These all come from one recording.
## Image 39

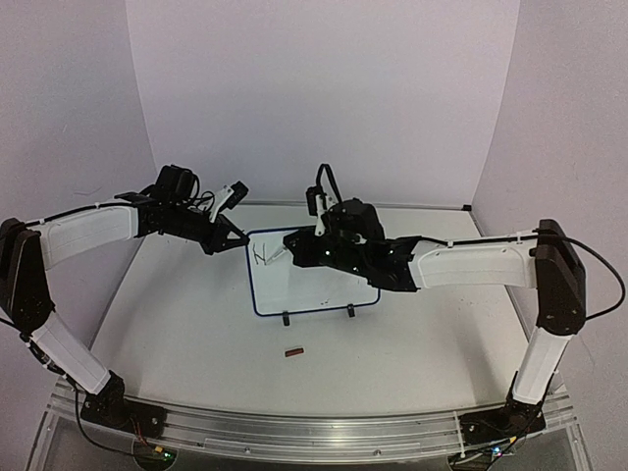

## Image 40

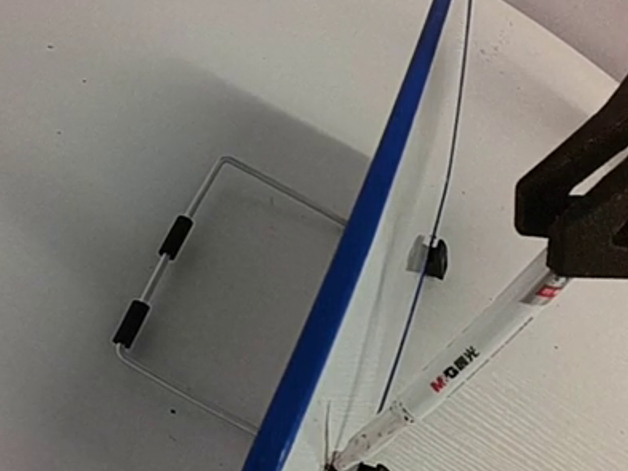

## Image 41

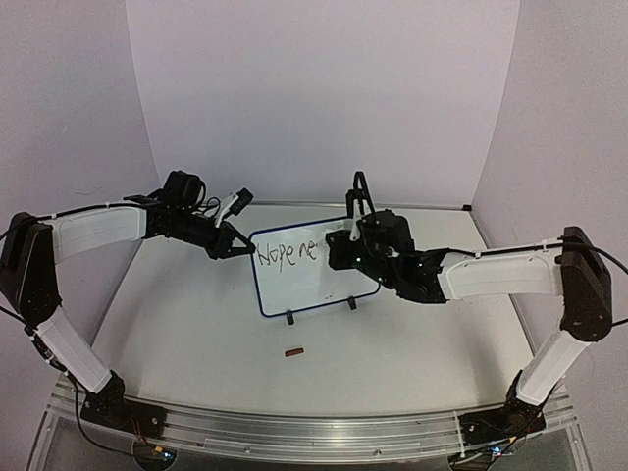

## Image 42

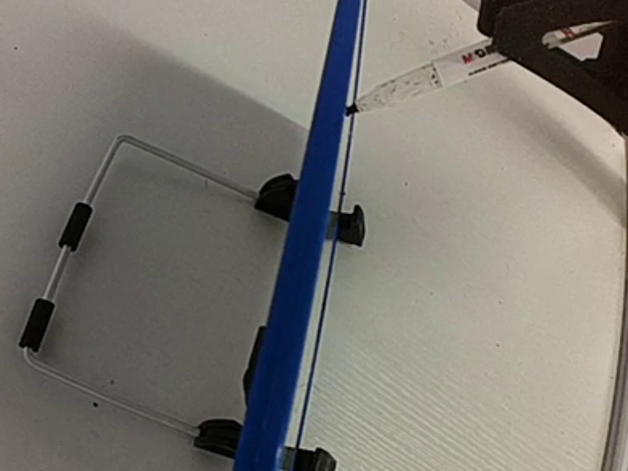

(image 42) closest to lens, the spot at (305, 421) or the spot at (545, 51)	The spot at (545, 51).
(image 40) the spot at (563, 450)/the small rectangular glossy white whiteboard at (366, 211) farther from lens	The spot at (563, 450).
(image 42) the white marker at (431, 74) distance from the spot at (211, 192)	20.1 centimetres.
